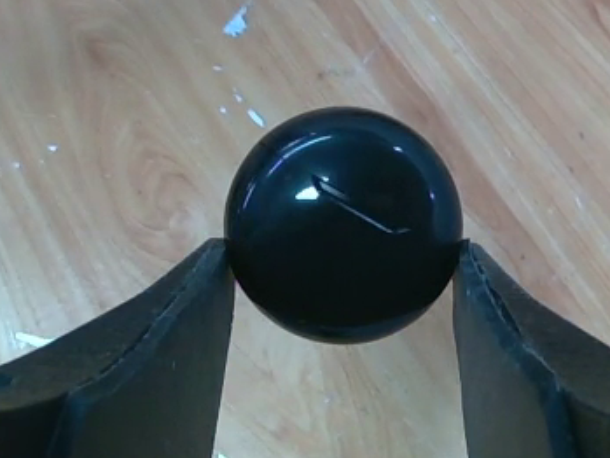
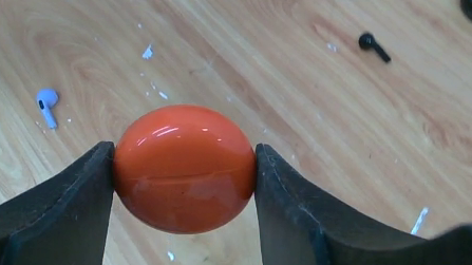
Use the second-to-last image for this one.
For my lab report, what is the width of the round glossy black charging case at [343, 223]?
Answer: I'd estimate 5 cm.
